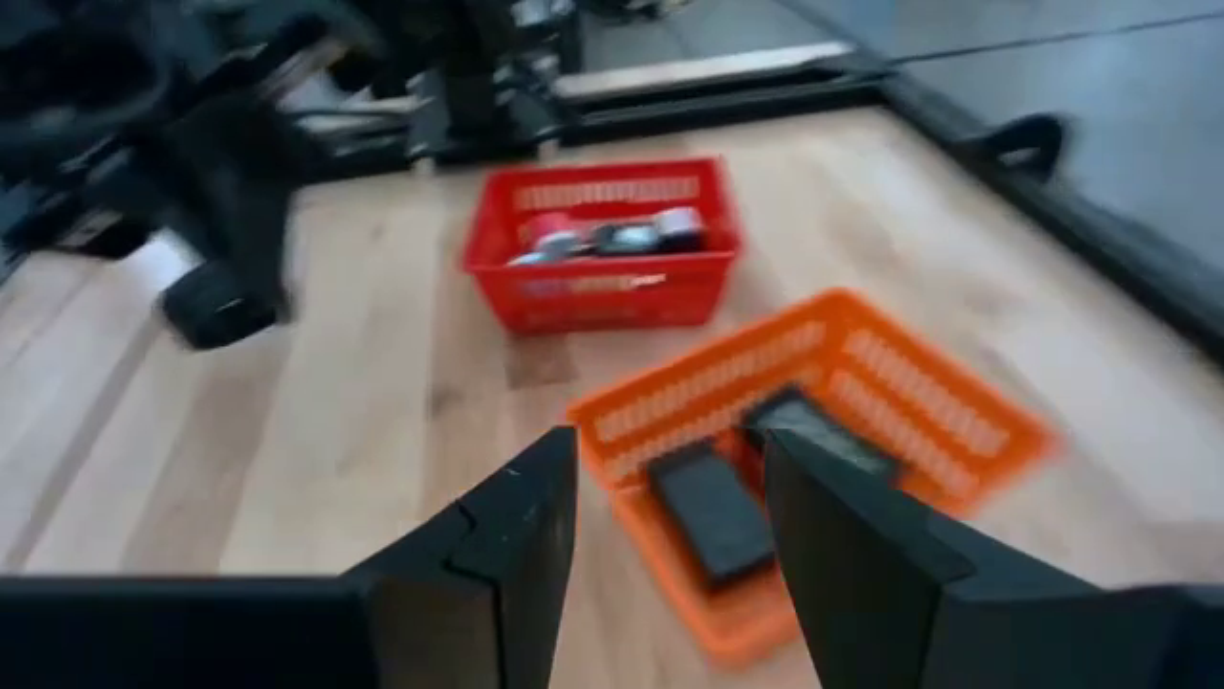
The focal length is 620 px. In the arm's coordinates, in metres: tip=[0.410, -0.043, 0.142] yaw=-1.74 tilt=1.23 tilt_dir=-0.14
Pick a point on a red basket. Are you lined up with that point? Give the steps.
Red basket: pixel (647, 289)
Spot straight below the gripper: below the picture
Gap right in the picture ≈ -0.002 m
Gap up in the picture ≈ 0.211 m
Picture right, in the arm's axes = (cos(yaw), sin(yaw)) = (cos(-1.74), sin(-1.74)) = (-0.168, -0.986)
Picture up, in the arm's axes = (-sin(yaw), cos(yaw)) = (0.986, -0.168)
Move = gap right × picture right + gap up × picture up = -0.002 × (-0.168, -0.986) + 0.211 × (0.986, -0.168) = (0.208, -0.033) m
Target = tip + move = (0.410, -0.043) + (0.208, -0.033) = (0.618, -0.076) m
Length of the move = √(0.208² + (-0.033)²) = 0.211 m
Lined up (within 0.02 m)? 0.211 ≥ 0.02, so no
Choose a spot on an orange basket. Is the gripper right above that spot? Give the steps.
Orange basket: pixel (830, 345)
Spot straight below the gripper: below the picture
Gap right in the picture ≈ 0.086 m
Gap up in the picture ≈ 0.162 m
Picture right, in the arm's axes = (cos(yaw), sin(yaw)) = (cos(-1.74), sin(-1.74)) = (-0.168, -0.986)
Picture up, in the arm's axes = (-sin(yaw), cos(yaw)) = (0.986, -0.168)
Move = gap right × picture right + gap up × picture up = 0.086 × (-0.168, -0.986) + 0.162 × (0.986, -0.168) = (0.145, -0.112) m
Target = tip + move = (0.410, -0.043) + (0.145, -0.112) = (0.555, -0.155) m
Length of the move = √(0.145² + (-0.112)²) = 0.183 m
Lined up (within 0.02 m)? 0.183 ≥ 0.02, so no
